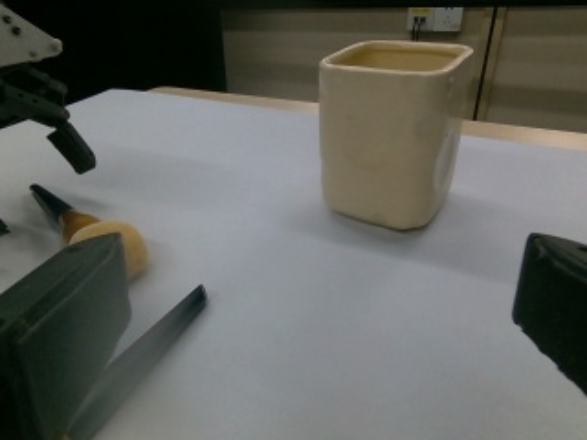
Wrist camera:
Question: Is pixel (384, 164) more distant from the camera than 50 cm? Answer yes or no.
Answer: no

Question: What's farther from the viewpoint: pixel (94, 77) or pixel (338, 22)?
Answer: pixel (338, 22)

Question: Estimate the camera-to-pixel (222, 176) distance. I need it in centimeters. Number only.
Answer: 36.4

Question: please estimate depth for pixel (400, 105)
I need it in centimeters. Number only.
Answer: 22.5

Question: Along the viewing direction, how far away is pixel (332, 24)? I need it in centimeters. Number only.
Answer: 145.7

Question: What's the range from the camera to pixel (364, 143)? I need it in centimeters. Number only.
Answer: 25.0

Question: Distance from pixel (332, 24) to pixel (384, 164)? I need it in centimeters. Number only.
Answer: 139.0

